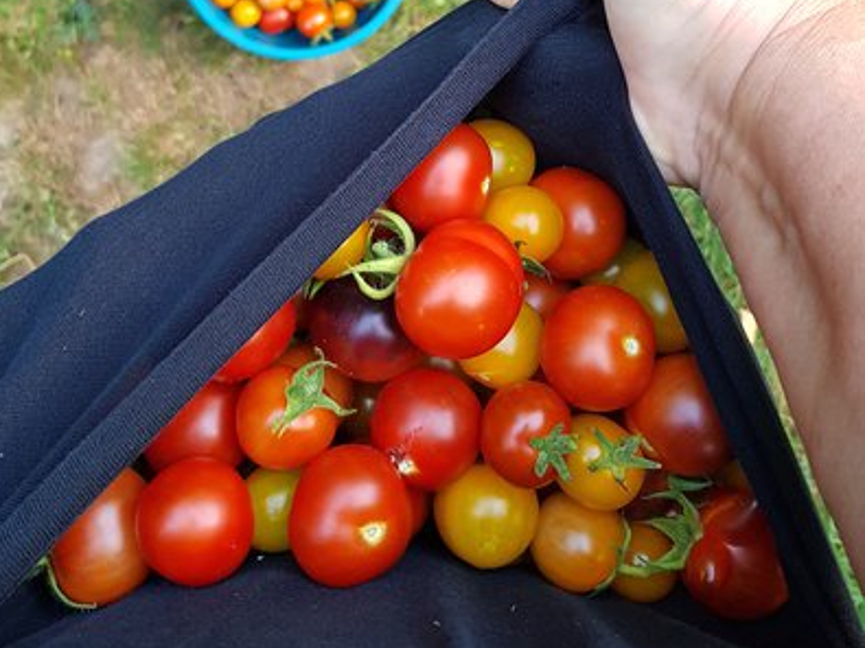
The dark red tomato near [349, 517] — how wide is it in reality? about 4.4 cm
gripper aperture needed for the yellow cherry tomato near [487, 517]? about 3.4 cm
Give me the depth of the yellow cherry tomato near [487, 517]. about 57.2 cm
